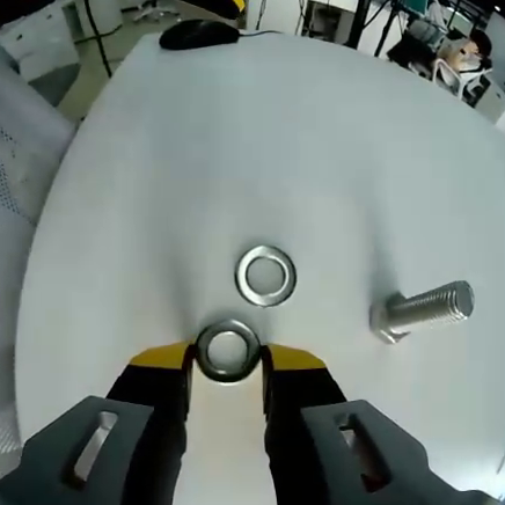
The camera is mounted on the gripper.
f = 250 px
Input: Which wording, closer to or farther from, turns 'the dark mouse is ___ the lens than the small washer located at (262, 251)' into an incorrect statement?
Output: closer to
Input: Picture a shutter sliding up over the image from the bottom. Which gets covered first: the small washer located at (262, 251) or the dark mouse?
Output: the small washer
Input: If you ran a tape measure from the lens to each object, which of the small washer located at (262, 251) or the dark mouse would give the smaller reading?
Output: the small washer
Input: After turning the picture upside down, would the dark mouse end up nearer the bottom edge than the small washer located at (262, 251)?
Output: yes
